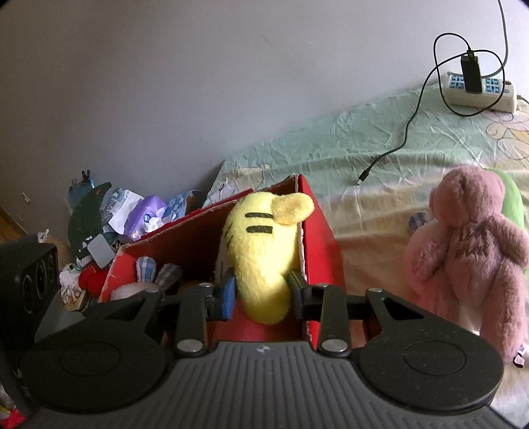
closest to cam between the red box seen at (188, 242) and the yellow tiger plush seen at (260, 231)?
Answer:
The yellow tiger plush
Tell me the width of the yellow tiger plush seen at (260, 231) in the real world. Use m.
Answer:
0.049 m
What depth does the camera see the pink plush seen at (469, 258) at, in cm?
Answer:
11.8 cm
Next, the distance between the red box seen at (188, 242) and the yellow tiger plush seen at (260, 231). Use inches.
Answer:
6.6 in
